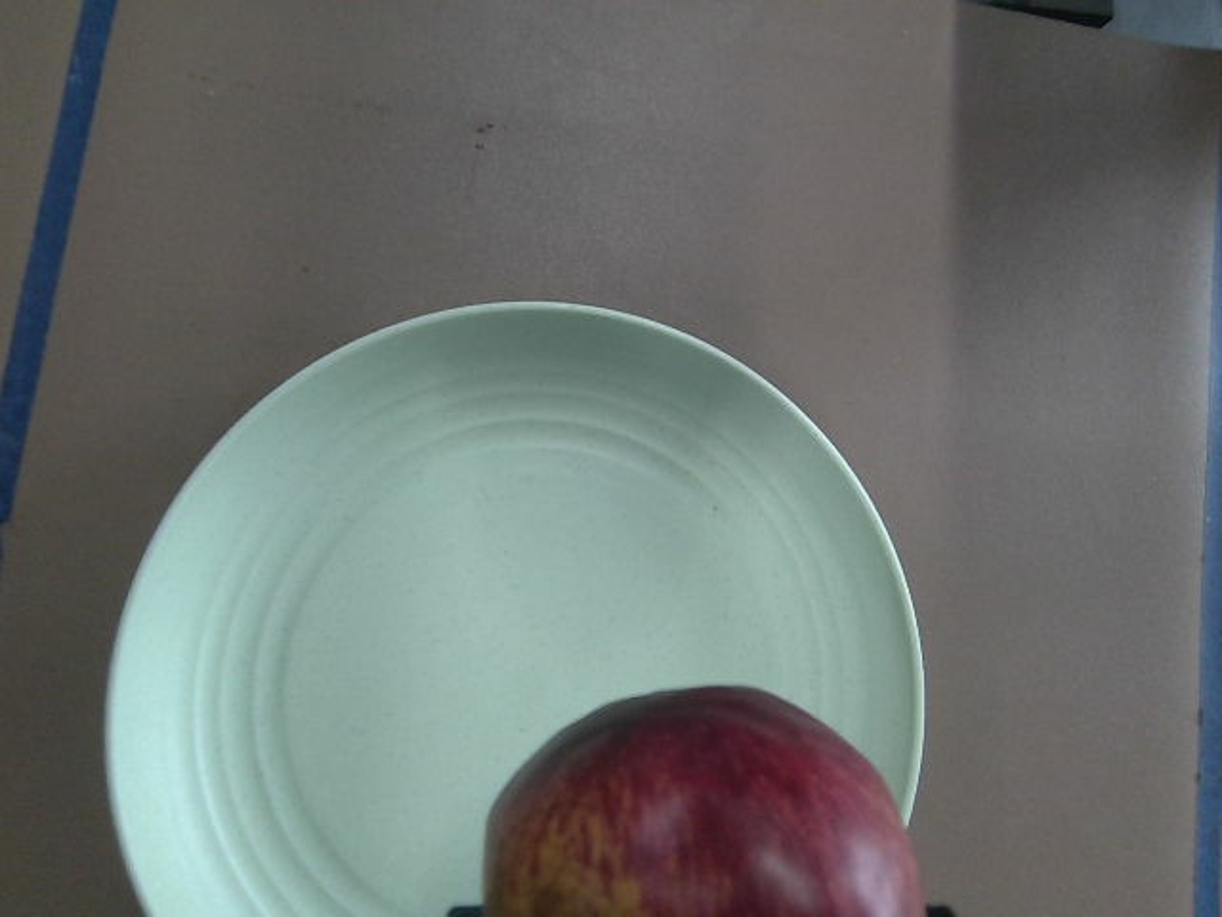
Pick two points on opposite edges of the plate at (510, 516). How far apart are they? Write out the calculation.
Actual size: about 21.9 cm
Edge pixels: (112, 684), (880, 520)
Size in pixels = sqrt((880 - 112)^2 + (684 - 520)^2) = 785 px
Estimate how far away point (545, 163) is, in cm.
29.5
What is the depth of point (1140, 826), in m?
0.30
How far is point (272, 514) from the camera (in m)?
0.26
